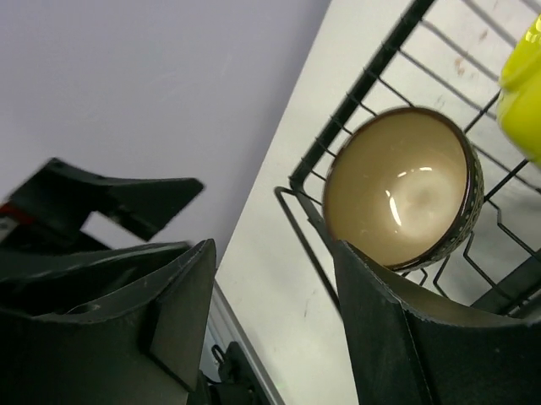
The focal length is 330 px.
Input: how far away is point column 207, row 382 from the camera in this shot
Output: Around 0.437 m.
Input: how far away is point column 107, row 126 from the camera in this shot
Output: Around 0.507 m.
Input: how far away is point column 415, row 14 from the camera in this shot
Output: Around 0.260 m.
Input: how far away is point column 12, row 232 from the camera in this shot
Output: Around 0.208 m.
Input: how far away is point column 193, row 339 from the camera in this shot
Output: Around 0.109 m.
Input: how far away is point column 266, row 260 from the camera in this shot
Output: Around 0.548 m.
